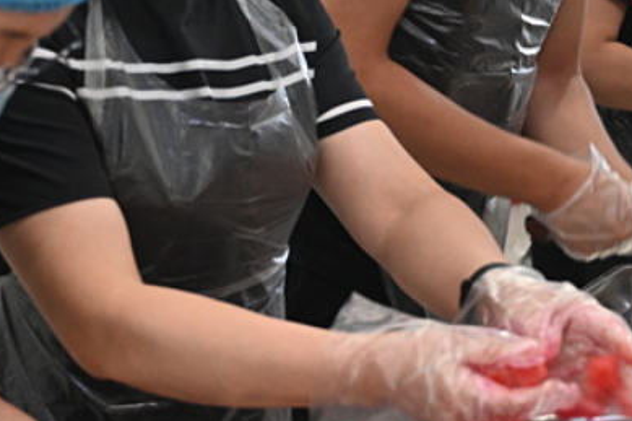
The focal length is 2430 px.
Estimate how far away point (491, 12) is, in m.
2.650
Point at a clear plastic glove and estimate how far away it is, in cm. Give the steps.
Position in the image: (429, 377)
Edge pixels: (322, 368), (579, 394)
Apparent size = √((579 - 322)² + (394 - 368)²) = 258 px
Actual size ≈ 19.3 cm
Distance = focal length × actual size / apparent size = 2430 × 19.3 / 258 = 181.8 cm
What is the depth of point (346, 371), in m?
1.841
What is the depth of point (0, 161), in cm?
193.0
